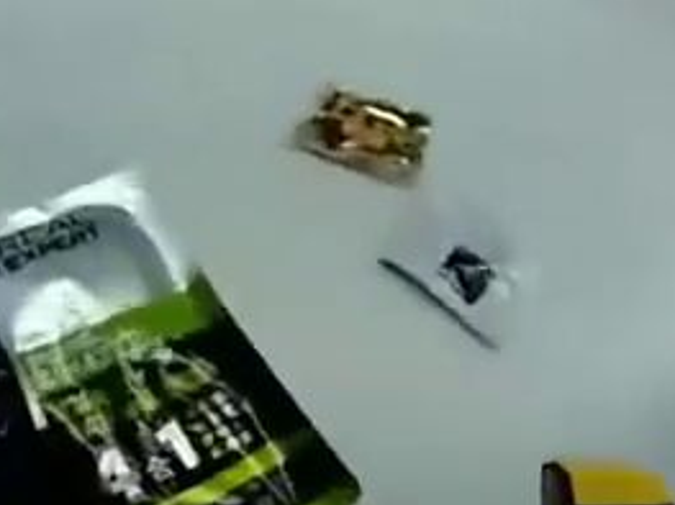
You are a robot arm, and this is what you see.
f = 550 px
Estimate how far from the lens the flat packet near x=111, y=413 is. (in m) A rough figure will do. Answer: The depth is 0.15 m.
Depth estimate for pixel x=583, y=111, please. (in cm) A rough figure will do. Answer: Maybe 36 cm.
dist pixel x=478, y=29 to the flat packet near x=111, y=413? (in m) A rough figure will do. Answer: roughly 0.39 m
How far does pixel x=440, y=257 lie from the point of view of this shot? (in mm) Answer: 236 mm from the camera.
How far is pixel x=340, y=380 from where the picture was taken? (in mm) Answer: Looks like 187 mm.
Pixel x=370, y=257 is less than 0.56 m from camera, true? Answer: Yes
